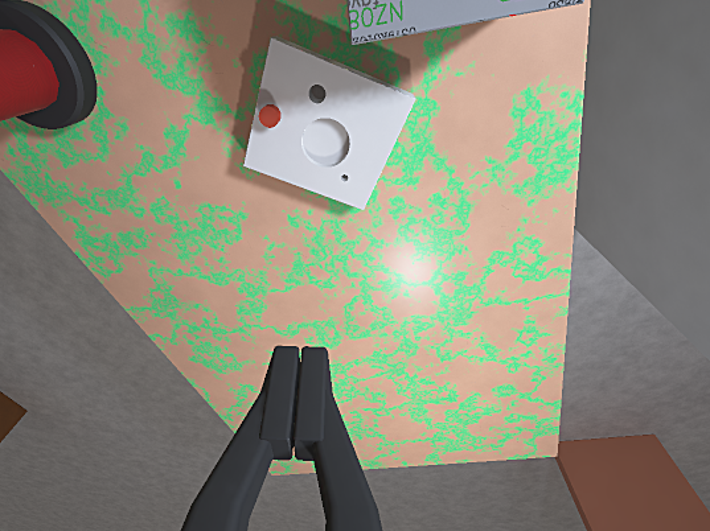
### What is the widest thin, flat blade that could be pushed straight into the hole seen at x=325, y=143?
about 40 mm

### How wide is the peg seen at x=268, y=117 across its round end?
about 16 mm

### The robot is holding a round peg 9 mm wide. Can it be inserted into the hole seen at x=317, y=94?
yep

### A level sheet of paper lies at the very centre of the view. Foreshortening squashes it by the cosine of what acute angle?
about 36°

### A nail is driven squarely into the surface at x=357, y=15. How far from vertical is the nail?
about 1°

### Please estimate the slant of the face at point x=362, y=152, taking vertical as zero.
about 90°

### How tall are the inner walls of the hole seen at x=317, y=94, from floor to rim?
about 19 mm

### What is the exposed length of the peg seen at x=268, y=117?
about 9 mm

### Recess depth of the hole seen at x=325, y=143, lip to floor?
about 7 mm

